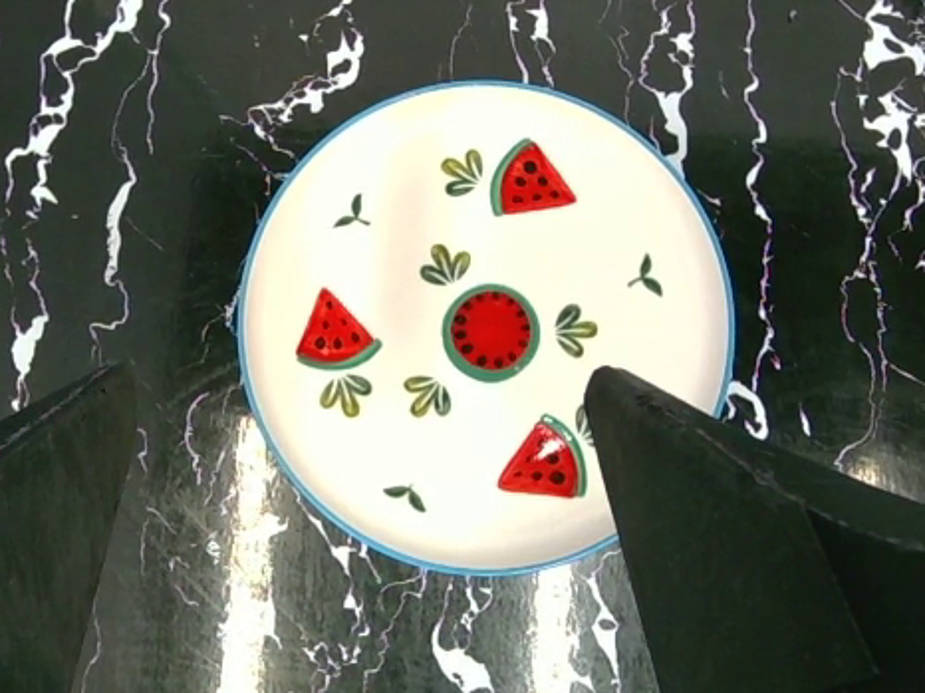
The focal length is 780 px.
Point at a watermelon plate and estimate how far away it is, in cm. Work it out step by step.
Position in the image: (485, 326)
Edge pixels: (448, 355), (533, 312)
Size in pixels = sqrt((533 - 448)^2 + (355 - 312)^2) = 95 px
True size: about 4.1 cm
Distance = focal length * true size / size in pixels = 780 * 4.1 / 95 = 33.7 cm
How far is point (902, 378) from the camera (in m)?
0.331
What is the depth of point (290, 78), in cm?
35.7
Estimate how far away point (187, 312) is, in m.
0.348
